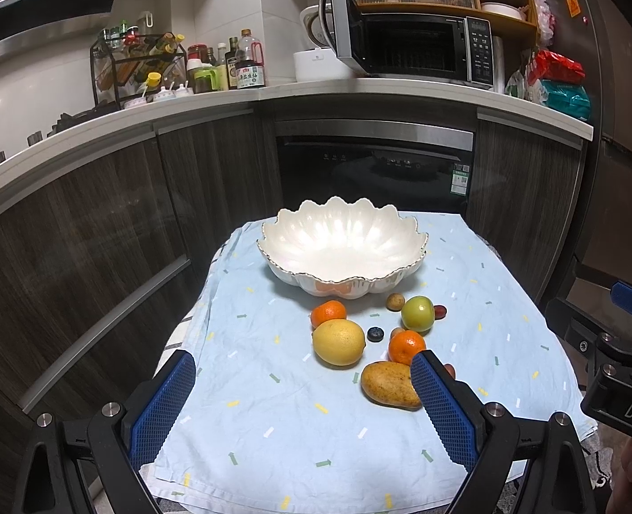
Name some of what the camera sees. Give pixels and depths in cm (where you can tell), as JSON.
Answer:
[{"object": "built-in oven", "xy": [373, 169], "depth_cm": 73.3}, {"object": "mango", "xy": [389, 384], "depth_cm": 24.6}, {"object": "green apple", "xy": [418, 314], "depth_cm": 32.3}, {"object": "lemon", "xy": [338, 341], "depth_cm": 28.3}, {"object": "open microwave", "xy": [413, 48]}, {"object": "white scalloped bowl", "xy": [342, 249], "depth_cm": 51.8}]

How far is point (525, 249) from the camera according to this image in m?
0.616

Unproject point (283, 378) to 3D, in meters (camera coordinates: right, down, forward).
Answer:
(-0.036, 0.139, 0.292)

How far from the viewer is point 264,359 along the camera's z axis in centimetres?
31.5

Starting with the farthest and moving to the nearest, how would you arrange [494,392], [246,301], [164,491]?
[246,301], [494,392], [164,491]

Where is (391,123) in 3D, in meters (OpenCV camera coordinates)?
(0.199, -0.348, 0.638)

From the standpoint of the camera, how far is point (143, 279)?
537 millimetres

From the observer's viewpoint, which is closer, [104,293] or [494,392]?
[494,392]

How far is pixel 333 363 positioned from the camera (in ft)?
0.959

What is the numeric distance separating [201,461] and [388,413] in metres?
0.199

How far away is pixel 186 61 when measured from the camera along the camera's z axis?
30.55 inches

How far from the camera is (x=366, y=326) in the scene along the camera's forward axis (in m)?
0.360

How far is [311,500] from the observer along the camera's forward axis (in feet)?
0.558

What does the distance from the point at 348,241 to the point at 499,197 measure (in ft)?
1.456

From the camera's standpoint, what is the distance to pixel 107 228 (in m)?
0.432

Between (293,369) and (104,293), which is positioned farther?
(104,293)

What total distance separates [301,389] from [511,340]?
295 millimetres

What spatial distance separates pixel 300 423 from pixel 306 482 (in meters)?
0.066
